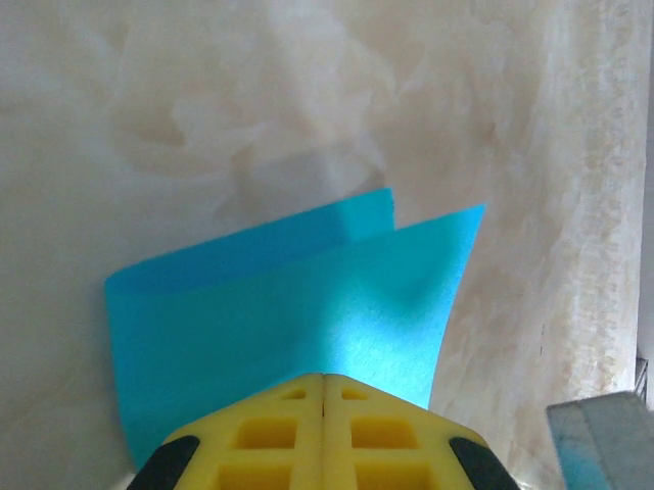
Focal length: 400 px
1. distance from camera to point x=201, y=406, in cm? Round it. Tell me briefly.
Looks like 10 cm.
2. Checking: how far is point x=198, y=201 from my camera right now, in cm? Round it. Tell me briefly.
9 cm from the camera.
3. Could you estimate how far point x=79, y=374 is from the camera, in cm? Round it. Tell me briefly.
Around 8 cm.
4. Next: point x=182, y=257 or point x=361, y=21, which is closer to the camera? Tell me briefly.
Looks like point x=182, y=257.
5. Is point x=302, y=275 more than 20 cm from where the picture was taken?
no
